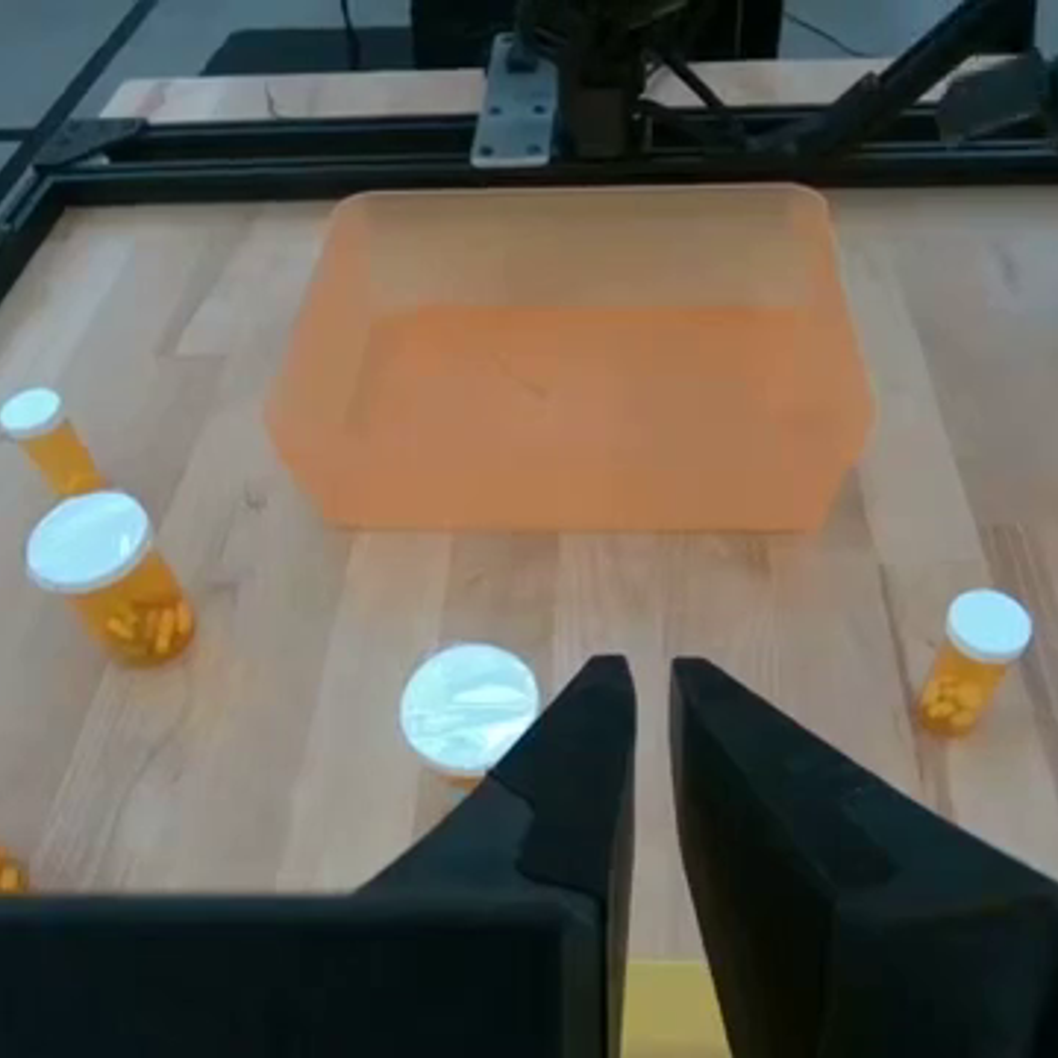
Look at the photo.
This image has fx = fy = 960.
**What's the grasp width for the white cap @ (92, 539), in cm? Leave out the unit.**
4.6

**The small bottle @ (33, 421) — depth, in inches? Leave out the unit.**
16.1

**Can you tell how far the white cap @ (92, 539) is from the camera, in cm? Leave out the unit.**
35.6

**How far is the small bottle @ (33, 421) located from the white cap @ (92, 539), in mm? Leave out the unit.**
89

